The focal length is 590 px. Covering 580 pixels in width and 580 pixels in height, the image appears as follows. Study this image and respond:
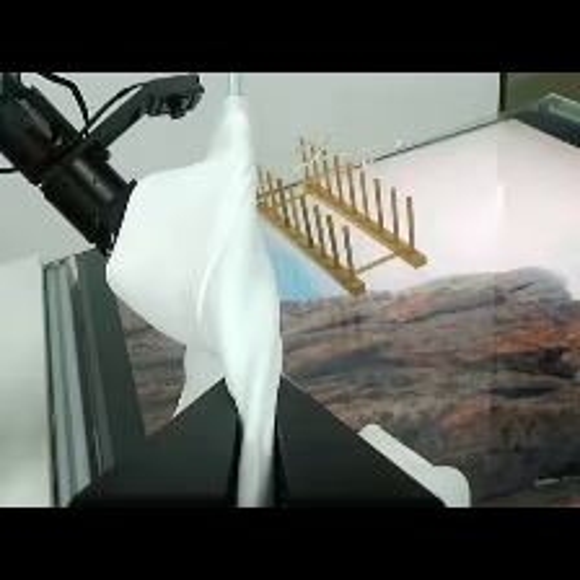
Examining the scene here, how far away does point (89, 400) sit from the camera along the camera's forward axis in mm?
806

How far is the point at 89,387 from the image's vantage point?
829 mm

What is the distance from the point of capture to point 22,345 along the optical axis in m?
0.950

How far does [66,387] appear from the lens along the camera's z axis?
84.0 cm

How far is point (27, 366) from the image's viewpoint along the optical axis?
0.900 m

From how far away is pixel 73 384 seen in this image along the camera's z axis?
841 mm

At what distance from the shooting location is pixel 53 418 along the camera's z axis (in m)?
0.791
